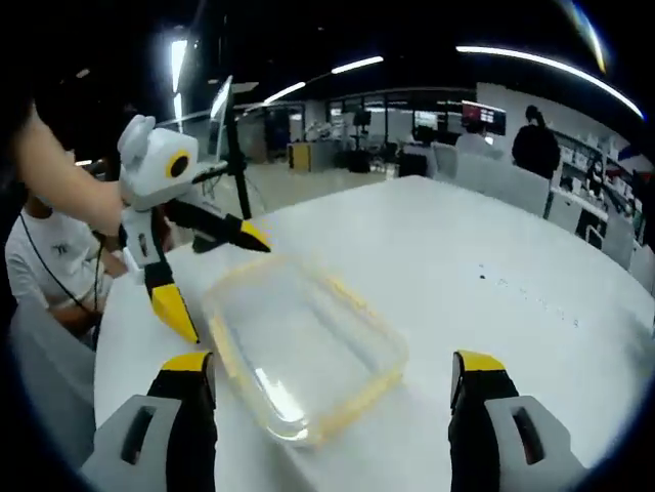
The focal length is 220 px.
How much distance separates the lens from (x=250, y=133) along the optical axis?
4526mm

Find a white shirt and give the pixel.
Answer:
[45,272]

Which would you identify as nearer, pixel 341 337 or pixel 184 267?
pixel 341 337

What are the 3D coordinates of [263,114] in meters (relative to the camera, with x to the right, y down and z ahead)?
(-1.674, -3.450, 4.409)

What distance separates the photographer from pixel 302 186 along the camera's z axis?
3.643m

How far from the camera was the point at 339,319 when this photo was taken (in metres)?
0.248

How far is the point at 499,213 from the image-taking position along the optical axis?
1.778 ft

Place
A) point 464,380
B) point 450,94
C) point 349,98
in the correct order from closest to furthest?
point 464,380
point 450,94
point 349,98

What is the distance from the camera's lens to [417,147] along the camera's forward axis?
3.499m

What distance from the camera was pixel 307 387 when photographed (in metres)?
0.174

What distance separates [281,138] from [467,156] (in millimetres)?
5132

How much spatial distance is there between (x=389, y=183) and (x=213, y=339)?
0.781m

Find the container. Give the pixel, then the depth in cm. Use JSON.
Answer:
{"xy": [302, 342], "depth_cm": 22.0}

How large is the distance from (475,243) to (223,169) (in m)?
0.634

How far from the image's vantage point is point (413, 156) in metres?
3.513

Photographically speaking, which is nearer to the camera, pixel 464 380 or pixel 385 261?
pixel 464 380

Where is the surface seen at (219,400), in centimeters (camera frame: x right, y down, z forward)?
(-10.7, 14.2, 15.3)

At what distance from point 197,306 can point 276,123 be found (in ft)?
18.378

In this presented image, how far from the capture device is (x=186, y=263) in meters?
0.364
